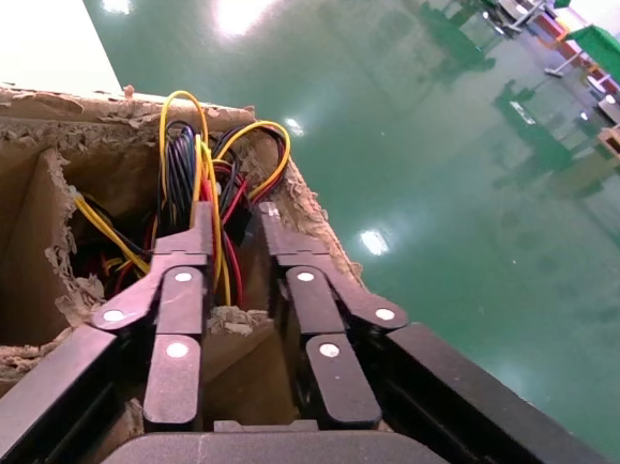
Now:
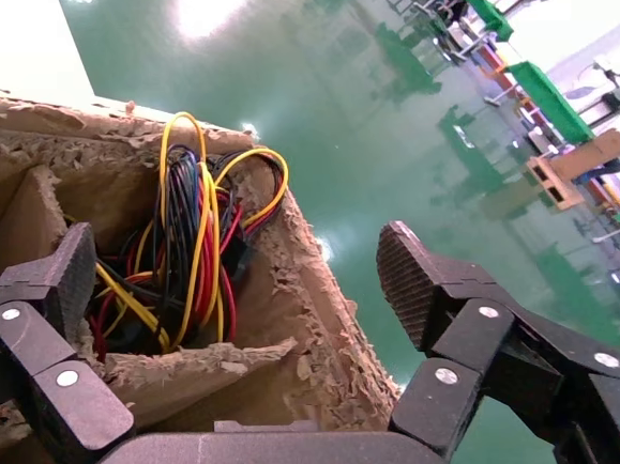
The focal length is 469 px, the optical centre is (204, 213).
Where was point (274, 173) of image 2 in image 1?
[277, 145]
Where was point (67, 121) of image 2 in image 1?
[68, 106]
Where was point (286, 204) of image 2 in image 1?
[288, 174]
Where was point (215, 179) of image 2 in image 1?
[217, 152]
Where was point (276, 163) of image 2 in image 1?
[278, 133]
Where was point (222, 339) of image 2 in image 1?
[230, 303]
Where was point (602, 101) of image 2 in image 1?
out of view
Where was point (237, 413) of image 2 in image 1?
[257, 381]
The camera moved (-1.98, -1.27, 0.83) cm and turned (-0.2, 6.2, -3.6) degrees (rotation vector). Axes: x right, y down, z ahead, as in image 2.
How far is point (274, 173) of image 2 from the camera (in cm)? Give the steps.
In image 1: (277, 145)
Lens distortion: small
Corrected for the turn = (277, 145) rotated by (0.2, -6.2, 3.6) degrees = (230, 147)
Disparity in x = 230 − 274 = -44 px
Pixels from centre = 230 − 204 = 26 px
Depth = (focal length × move right − pixels from centre × move ahead) ÷ disparity = (469 × (-1.98) − 26 × 0.83) ÷ (-44) = (-928.62 − 21.58) ÷ (-44) = -950.2 ÷ (-44) = 21.6 cm
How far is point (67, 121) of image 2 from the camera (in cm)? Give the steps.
In image 1: (68, 106)
Lens distortion: small
Corrected for the turn = (68, 106) rotated by (0.2, -6.2, 3.6) degrees = (18, 90)
Disparity in x = 18 − 67 = -49 px
Pixels from centre = 18 − 204 = -186 px
Depth = (focal length × move right − pixels from centre × move ahead) ÷ disparity = (469 × (-1.98) − (-186) × 0.83) ÷ (-49) = (-928.62 − (-154.38)) ÷ (-49) = -774.24 ÷ (-49) = 15.8 cm
